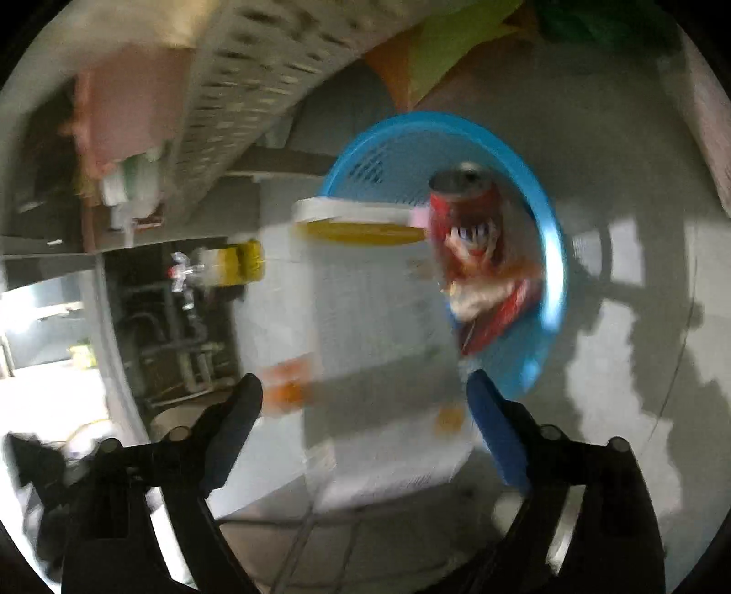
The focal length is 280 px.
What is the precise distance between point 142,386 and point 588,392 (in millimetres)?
1559

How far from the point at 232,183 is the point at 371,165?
83.2 cm

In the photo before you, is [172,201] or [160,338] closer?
[172,201]

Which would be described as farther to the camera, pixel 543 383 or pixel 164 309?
pixel 164 309

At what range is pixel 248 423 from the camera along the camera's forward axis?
94 mm

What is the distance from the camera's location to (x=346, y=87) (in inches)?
17.82

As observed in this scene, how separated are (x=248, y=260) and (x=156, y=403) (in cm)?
116.2

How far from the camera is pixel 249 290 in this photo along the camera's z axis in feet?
3.792

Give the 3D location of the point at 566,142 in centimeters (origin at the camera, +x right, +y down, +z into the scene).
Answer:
(23.5, -18.4, 22.0)

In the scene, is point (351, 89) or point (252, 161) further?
point (351, 89)

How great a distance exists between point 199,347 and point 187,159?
4.718 ft

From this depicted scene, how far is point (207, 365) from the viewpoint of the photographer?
146.7 centimetres

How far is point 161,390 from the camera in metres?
1.306

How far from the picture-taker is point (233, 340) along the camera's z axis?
1.511m

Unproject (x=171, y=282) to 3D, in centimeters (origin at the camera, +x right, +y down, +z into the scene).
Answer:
(-96.9, -10.0, 119.1)

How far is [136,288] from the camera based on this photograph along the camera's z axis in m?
1.050

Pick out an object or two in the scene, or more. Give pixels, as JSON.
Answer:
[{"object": "yellow band", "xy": [364, 232]}, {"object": "red can", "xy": [465, 205]}]

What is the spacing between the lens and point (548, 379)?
30.1 centimetres
